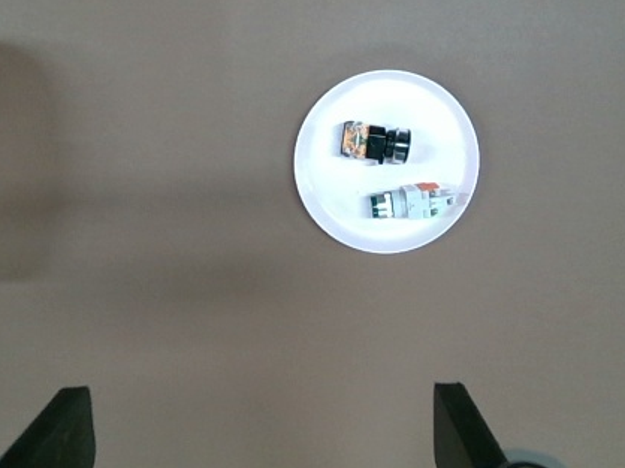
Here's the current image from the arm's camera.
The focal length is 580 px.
* **lateral correction for the plate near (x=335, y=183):** right
* **gripper advance to level with the plate (inches):** 17
